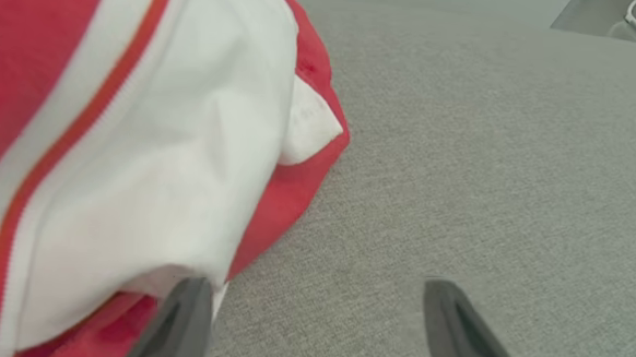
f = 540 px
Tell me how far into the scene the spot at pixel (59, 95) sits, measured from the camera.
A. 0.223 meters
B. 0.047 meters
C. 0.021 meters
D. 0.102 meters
D. 0.102 meters
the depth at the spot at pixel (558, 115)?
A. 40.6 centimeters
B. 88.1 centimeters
A. 40.6 centimeters
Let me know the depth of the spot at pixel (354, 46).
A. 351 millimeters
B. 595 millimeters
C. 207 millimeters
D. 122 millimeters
A. 351 millimeters
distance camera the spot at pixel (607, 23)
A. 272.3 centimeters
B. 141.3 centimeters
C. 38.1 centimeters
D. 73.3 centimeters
A. 272.3 centimeters
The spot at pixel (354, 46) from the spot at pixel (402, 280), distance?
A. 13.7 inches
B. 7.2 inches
B. 7.2 inches
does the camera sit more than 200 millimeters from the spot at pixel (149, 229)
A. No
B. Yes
A. No
